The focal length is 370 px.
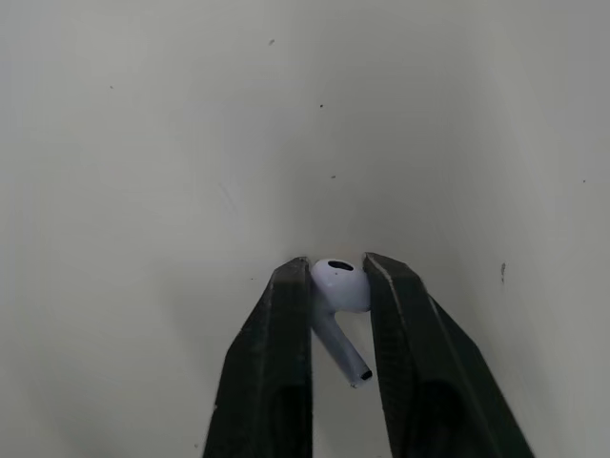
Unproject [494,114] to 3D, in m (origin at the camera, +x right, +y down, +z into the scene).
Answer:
(0.050, -0.031, 0.099)

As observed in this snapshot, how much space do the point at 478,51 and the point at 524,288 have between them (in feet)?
0.224

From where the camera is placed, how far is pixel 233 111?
0.097m

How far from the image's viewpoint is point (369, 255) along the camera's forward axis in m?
0.095

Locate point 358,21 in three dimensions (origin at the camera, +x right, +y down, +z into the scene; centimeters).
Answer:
(1.3, -5.2, 9.3)

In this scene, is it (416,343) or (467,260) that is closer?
(416,343)

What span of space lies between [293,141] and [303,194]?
14 millimetres

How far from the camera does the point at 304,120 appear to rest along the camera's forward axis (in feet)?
0.319

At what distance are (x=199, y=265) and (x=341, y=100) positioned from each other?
0.195ft

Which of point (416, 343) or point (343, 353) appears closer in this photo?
point (416, 343)

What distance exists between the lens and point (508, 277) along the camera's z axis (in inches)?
4.29

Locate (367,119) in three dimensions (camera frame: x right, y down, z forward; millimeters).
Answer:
(16, -29, 98)

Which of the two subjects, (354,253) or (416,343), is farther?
(354,253)

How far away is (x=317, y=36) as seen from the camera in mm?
93

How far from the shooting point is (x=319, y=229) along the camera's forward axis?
0.343 ft

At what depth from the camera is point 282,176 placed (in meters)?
0.101

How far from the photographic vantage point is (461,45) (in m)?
0.095

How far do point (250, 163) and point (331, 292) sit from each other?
0.040m

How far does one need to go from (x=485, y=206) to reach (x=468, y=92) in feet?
0.103

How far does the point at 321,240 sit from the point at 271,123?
3.5cm

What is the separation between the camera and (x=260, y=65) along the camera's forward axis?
95 millimetres
